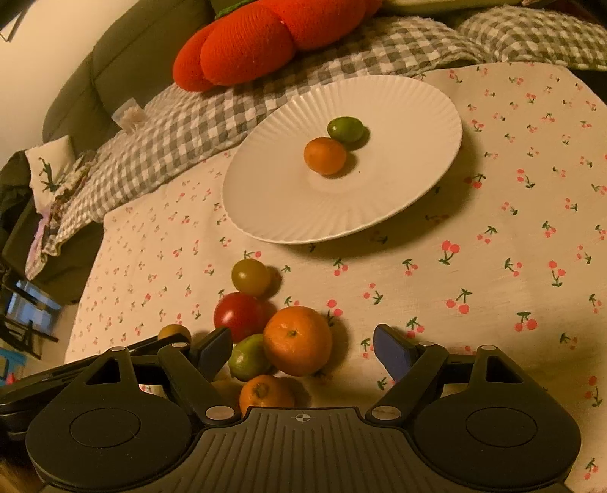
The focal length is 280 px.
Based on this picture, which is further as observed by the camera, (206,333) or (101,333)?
(101,333)

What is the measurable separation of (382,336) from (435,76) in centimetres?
28.5

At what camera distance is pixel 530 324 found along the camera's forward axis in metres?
0.120

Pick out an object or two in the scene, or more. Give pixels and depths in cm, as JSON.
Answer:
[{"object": "small orange", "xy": [265, 394], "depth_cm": 14.9}, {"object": "red tomato", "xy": [239, 315], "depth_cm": 18.5}, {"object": "orange pumpkin cushion", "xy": [265, 42], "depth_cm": 26.2}, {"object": "white ribbed plate", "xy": [265, 197], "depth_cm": 24.3}, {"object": "orange fruit", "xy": [324, 156], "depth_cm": 22.6}]

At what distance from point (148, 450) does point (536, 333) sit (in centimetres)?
17.8

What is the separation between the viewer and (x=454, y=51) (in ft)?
0.722

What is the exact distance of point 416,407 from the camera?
60 mm

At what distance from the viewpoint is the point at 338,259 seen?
0.659ft

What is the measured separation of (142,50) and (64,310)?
1.474 meters

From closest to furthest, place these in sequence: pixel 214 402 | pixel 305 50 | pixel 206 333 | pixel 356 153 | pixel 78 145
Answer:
pixel 214 402 → pixel 206 333 → pixel 356 153 → pixel 305 50 → pixel 78 145

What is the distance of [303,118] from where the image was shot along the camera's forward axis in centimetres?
27.6

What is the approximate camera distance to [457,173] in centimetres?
19.2

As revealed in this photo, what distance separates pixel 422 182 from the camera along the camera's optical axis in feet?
0.530

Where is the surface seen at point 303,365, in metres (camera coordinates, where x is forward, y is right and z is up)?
(0.150, -0.001, -0.057)

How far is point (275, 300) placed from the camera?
0.210m

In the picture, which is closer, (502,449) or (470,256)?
(502,449)

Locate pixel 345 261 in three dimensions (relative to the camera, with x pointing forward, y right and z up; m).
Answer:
(0.198, 0.028, 0.001)

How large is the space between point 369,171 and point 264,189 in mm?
95
